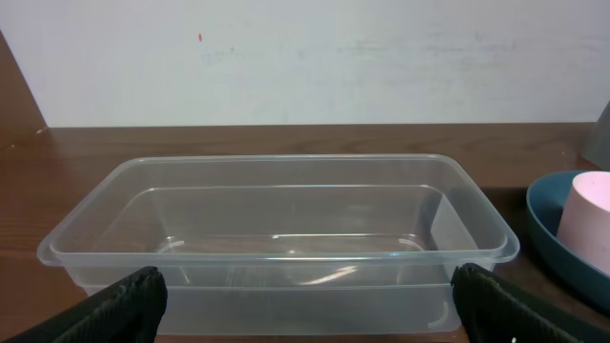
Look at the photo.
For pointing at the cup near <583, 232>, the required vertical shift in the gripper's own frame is down.
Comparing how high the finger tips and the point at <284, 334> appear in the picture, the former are higher.
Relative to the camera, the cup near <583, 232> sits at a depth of 0.26 meters.
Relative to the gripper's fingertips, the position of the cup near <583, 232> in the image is higher.
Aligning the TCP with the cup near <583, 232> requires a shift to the right.
